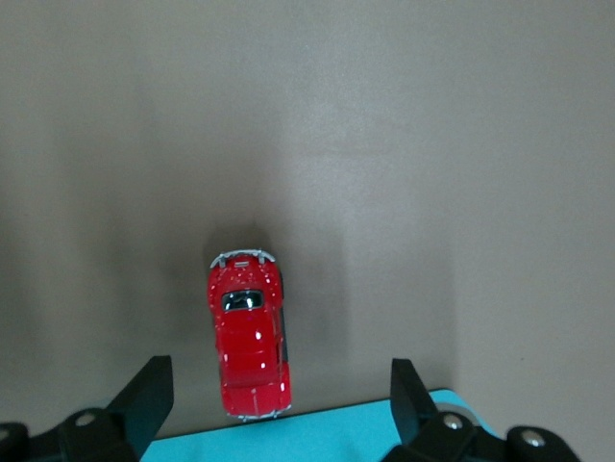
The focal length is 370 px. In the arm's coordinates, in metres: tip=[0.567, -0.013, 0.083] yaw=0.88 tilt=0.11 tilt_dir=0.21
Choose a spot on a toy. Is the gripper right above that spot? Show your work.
Toy: at (244, 284)
Where the gripper would land: (282, 310)
Gap right in the picture ≈ -0.022 m
Gap up in the picture ≈ 0.020 m
Picture right, in the arm's axes = (cos(yaw), sin(yaw)) = (cos(0.88), sin(0.88)) = (0.637, 0.771)
Picture up, in the arm's axes = (-sin(yaw), cos(yaw)) = (-0.771, 0.637)
Move = gap right × picture right + gap up × picture up = -0.022 × (0.637, 0.771) + 0.020 × (-0.771, 0.637) = (-0.029, -0.004) m
Goal = tip + move = (0.567, -0.013) + (-0.029, -0.004) = (0.538, -0.017) m
Length of the move = √((-0.029)² + (-0.004)²) = 0.029 m
Lined up (within 0.02 m)? 0.029 ≥ 0.02, so no
